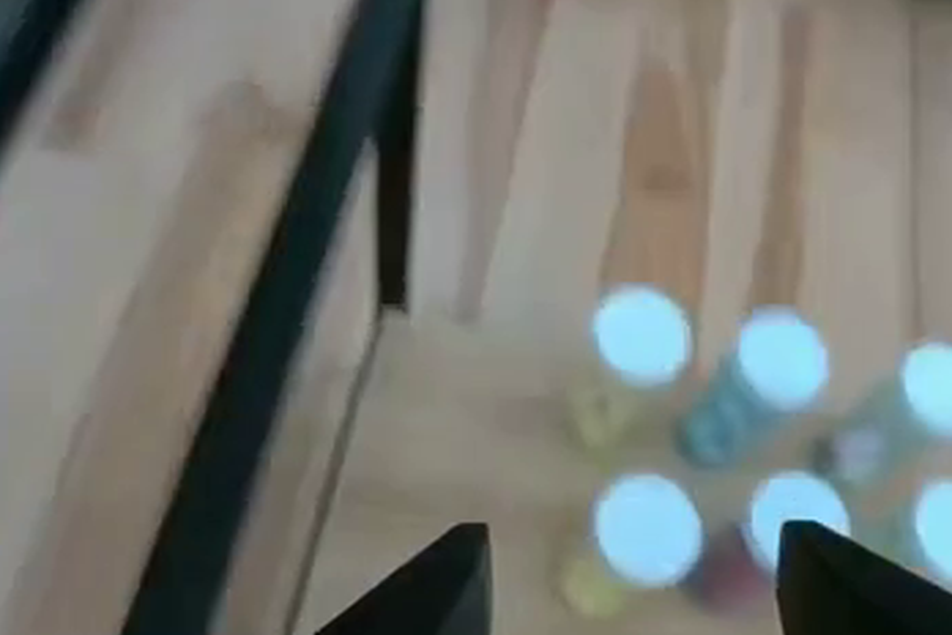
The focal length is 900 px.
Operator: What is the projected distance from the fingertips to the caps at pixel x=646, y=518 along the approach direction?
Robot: 94 millimetres
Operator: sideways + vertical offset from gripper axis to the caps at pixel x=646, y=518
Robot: right by 8 millimetres, then down by 40 millimetres
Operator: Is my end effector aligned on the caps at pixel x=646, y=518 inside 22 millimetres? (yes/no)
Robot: no
